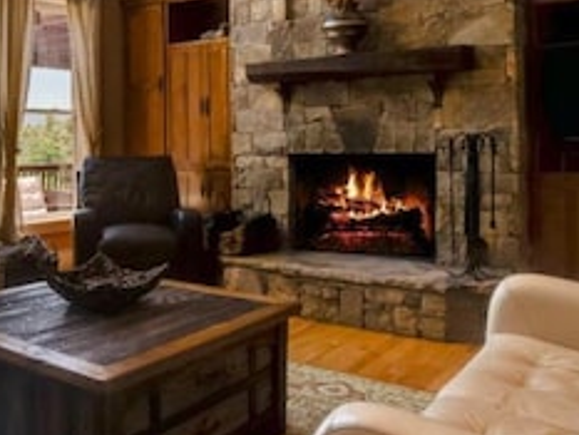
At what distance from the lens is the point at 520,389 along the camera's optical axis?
2.03 metres

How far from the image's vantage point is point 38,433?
2019mm

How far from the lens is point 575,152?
469 cm

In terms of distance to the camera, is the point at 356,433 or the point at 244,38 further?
the point at 244,38

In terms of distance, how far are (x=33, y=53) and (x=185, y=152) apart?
1571 millimetres

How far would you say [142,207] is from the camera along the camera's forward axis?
4.78 metres

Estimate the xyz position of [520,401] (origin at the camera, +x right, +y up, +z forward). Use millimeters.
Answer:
(546, -447, 1939)

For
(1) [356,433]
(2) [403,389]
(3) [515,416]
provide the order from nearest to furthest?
1. (1) [356,433]
2. (3) [515,416]
3. (2) [403,389]

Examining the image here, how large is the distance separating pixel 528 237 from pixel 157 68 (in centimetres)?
313

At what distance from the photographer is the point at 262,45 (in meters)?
4.90

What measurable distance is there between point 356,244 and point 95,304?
2.79 metres

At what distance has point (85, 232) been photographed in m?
4.58

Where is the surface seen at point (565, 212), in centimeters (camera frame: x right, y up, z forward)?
(157, 8, 449)

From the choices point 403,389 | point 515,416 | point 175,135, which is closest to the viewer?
point 515,416

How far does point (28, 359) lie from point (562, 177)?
3.56 meters

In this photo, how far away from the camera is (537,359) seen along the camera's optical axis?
2.27 m

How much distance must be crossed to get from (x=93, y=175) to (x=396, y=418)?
12.8 ft

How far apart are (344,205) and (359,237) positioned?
27 centimetres

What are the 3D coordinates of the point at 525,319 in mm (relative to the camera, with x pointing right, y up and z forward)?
(720, -308, 2454)

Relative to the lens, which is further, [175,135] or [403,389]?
[175,135]

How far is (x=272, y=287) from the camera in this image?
4.52 metres

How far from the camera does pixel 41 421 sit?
2.01 metres

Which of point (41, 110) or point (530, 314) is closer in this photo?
point (530, 314)
